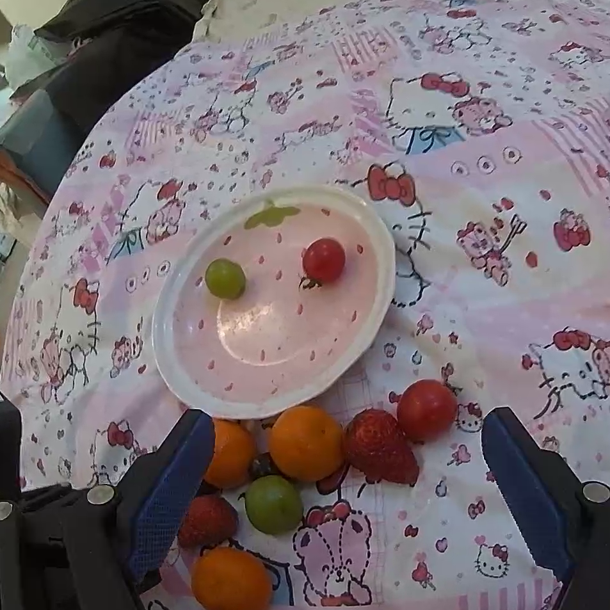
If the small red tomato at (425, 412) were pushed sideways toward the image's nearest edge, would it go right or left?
right

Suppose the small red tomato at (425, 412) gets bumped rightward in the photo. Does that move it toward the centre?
no

